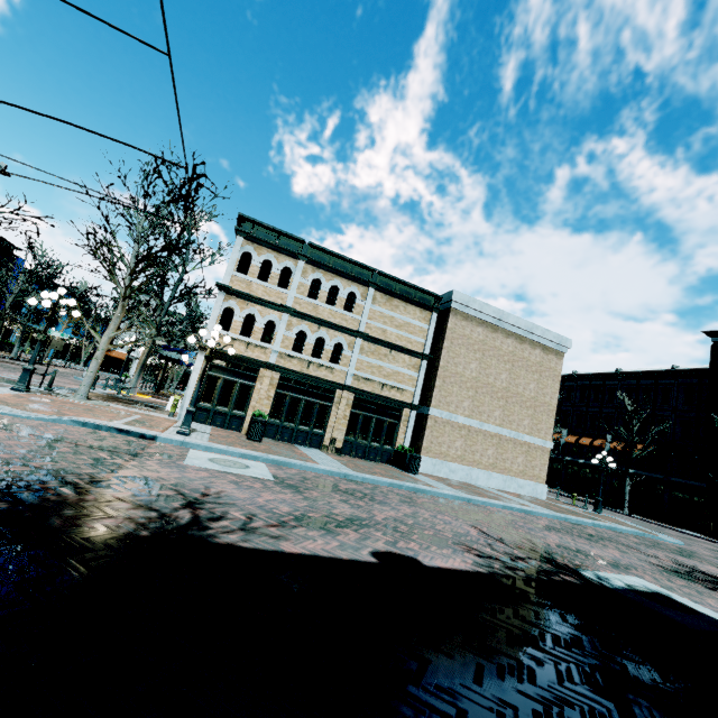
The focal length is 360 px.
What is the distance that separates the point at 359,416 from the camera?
60.8 feet

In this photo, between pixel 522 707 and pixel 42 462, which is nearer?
pixel 522 707

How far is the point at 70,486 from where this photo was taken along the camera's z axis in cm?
498

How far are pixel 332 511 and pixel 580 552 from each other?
6.84m

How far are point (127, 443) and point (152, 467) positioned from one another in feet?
7.25

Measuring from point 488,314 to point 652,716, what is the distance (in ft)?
66.0

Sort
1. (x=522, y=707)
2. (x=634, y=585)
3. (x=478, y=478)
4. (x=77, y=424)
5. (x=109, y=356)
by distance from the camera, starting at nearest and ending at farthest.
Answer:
1. (x=522, y=707)
2. (x=634, y=585)
3. (x=77, y=424)
4. (x=478, y=478)
5. (x=109, y=356)

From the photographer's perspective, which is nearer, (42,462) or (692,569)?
(42,462)

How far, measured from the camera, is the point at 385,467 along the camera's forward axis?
17.3 m

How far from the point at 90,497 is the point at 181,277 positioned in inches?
863

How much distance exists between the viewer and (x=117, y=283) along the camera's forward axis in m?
14.2

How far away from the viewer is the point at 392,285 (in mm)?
19609

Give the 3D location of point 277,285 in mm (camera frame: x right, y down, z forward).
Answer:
(-3979, -3595, 17562)

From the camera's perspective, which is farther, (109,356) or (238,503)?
(109,356)

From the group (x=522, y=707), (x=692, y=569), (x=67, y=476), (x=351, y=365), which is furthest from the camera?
(x=351, y=365)

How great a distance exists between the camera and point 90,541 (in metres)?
3.63

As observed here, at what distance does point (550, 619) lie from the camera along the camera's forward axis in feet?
14.9

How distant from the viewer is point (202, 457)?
9.20 meters

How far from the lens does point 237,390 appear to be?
54.0 ft

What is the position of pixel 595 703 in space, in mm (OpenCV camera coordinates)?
(1998, 2918, 3037)

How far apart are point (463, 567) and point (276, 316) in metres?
13.9

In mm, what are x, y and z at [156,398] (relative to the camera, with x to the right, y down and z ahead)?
(-14102, 2773, 25000)

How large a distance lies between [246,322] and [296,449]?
6.35 m
